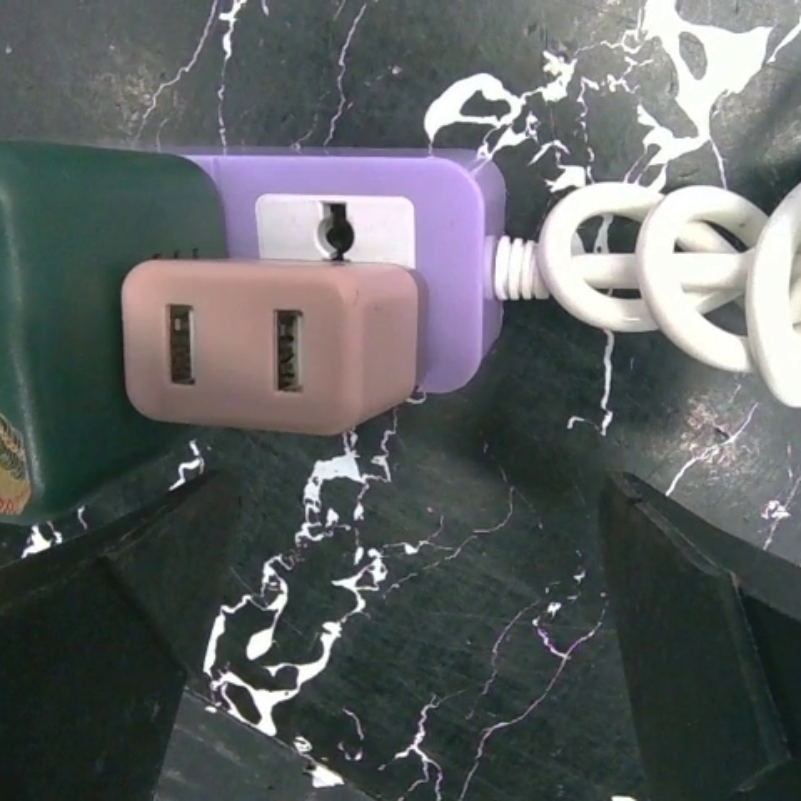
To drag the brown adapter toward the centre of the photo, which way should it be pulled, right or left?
right

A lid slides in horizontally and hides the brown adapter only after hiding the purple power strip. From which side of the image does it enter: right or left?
right

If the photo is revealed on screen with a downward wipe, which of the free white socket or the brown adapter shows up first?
the free white socket

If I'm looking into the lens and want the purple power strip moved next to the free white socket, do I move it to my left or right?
right

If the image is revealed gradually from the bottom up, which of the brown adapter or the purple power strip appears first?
the brown adapter

